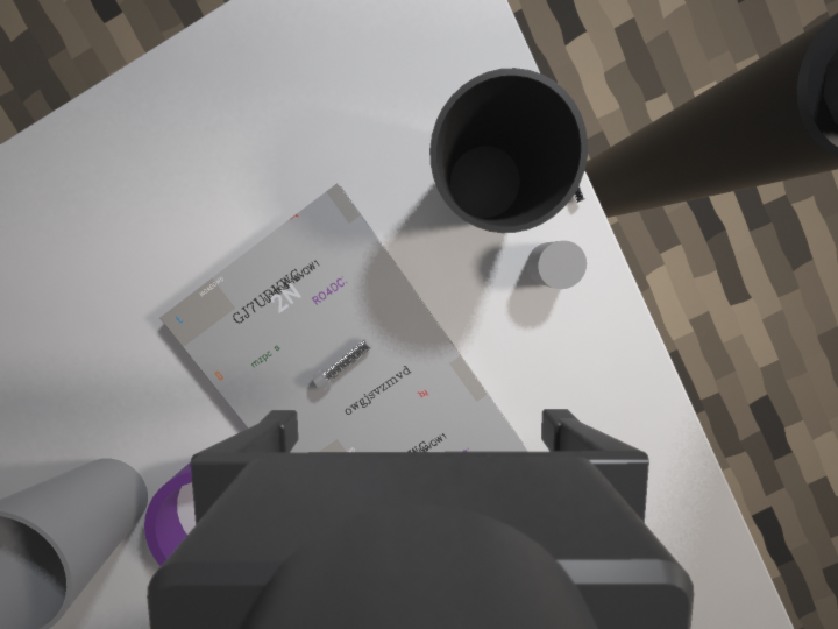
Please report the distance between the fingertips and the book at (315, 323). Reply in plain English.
Roughly 5.1 inches.
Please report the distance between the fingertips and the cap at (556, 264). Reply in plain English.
Roughly 5.4 inches.
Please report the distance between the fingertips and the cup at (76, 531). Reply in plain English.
Roughly 8.8 inches.
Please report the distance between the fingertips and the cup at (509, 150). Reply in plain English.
Roughly 7.0 inches.
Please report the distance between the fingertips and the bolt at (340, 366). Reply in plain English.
Roughly 4.4 inches.
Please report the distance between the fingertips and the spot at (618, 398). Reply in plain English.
Roughly 7.3 inches.
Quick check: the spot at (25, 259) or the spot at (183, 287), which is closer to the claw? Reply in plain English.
It's the spot at (183, 287).
